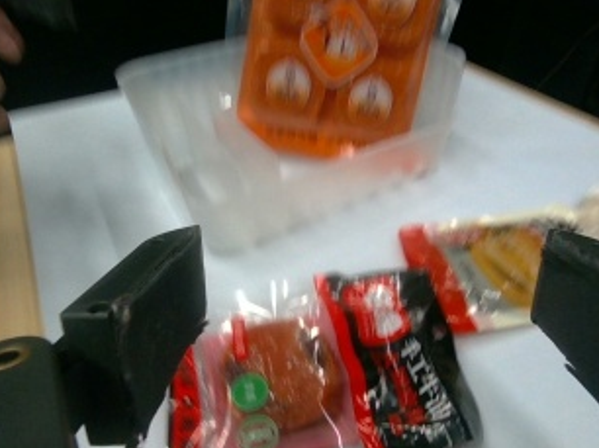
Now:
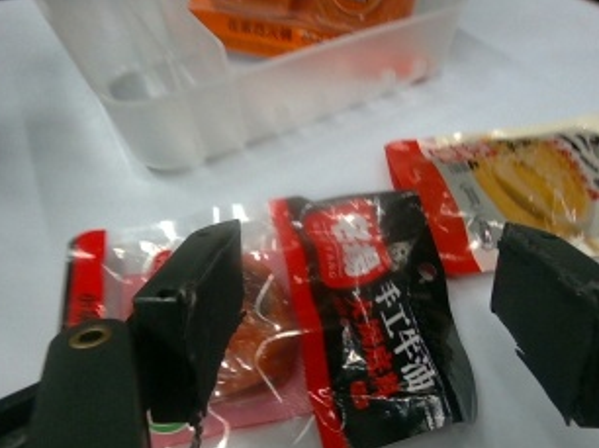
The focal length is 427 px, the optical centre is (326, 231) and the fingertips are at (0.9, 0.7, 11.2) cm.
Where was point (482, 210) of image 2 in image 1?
[477, 282]
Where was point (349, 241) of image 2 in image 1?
[378, 308]
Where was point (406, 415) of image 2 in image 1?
[431, 438]
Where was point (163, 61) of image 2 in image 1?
[213, 157]
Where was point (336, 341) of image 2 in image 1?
[375, 385]
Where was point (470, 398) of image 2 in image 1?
[477, 424]
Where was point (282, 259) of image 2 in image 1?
[328, 323]
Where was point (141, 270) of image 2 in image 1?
[218, 334]
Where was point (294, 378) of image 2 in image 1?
[345, 414]
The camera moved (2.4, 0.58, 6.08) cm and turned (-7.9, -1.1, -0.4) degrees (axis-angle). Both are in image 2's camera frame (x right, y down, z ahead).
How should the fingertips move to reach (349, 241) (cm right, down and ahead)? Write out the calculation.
Match in image 1: (378, 308)
Lens distortion: small
Without the rotation = (378, 308) rotated by (7.9, 1.1, 0.4) degrees = (385, 249)
Shift in x = 385 - 349 = 36 px
Pixels from centre = 385 - 326 = 59 px
Depth = (focal length * move right - pixels from centre * move ahead) / shift = (427 * 2.4 - 59 * 6.08) / 36 = (1024.8 - 358.72) / 36 = 666.08 / 36 = 18.5 cm
Right of the camera = (x - centre x) * depth / focal length = (349 - 326) * 18.5 / 427 = 1.0 cm
Down from the camera = (y - centre y) * depth / focal length = (241 - 231) * 18.5 / 427 = 0.4 cm
From the fingertips = (right, down, depth) - fingertips = (1.0, 0.4, 18.5) - (0.9, 0.7, 11.2) = (0.1, -0.3, 7.3) cm
Would closing now pinch that exact spot? no
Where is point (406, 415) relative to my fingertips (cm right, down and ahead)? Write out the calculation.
Match in image 1: (431, 438)
Lens distortion: small
Without the rotation = (431, 438) rotated by (7.9, 1.1, 0.4) degrees = (433, 371)
Shift in y = 371 - 415 = -44 px
Pixels from centre = 371 - 231 = 140 px
Depth = (focal length * move down - pixels from centre * move ahead) / shift = (427 * 0.58 - 140 * 6.08) / (-44) = (247.66 - 851.2) / (-44) = -603.54 / (-44) = 13.7 cm
Right of the camera = (x - centre x) * depth / focal length = (406 - 326) * 13.7 / 427 = 2.6 cm
Down from the camera = (y - centre y) * depth / focal length = (415 - 231) * 13.7 / 427 = 5.9 cm
From the fingertips = (right, down, depth) - fingertips = (2.6, 5.9, 13.7) - (0.9, 0.7, 11.2) = (1.7, 5.2, 2.5) cm
Would closing now pinch that exact spot? no
